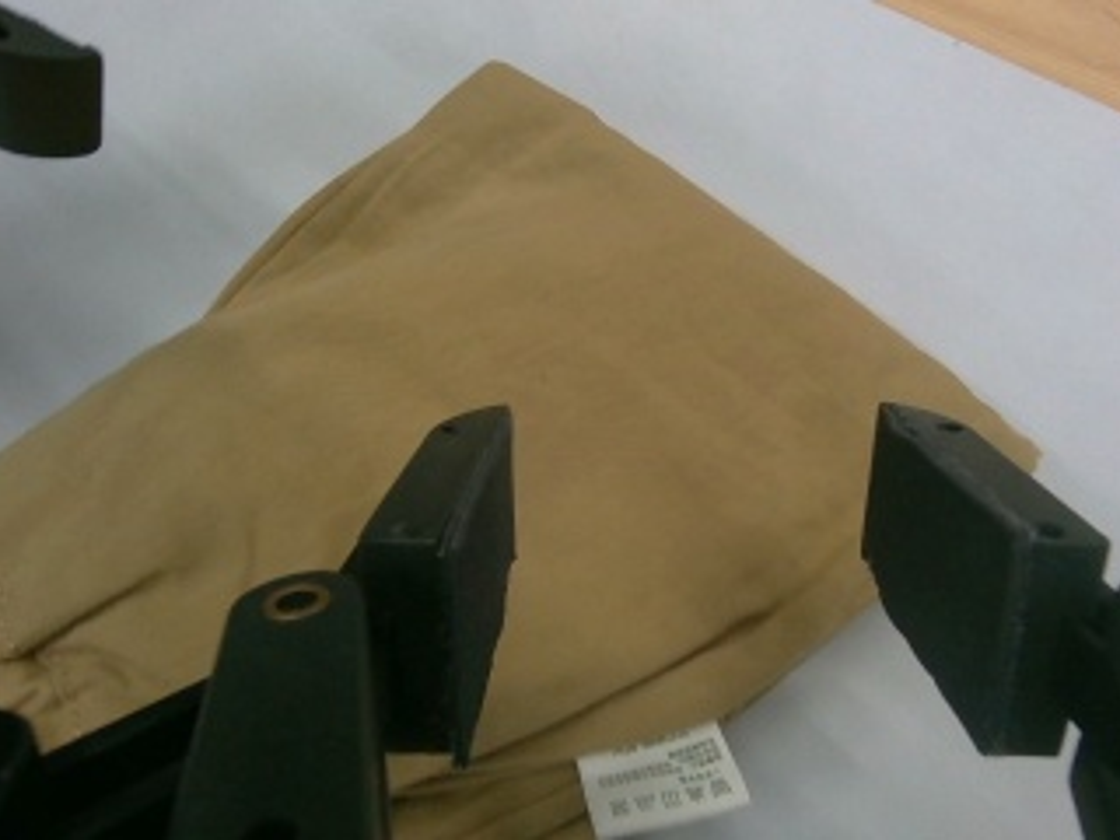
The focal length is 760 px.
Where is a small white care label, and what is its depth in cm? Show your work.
Position in the image: (666, 782)
Edges: (590, 802), (732, 764)
Size in pixels = √((732 − 590)² + (802 − 764)²) = 147 px
Physical size ≈ 2.6 cm
Distance = focal length × physical size ÷ size in pixels = 760 × 2.6 ÷ 147 = 13.4 cm
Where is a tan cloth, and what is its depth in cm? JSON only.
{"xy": [512, 271], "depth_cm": 17.5}
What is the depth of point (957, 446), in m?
0.088
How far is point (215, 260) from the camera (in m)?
0.234
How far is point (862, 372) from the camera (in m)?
0.165
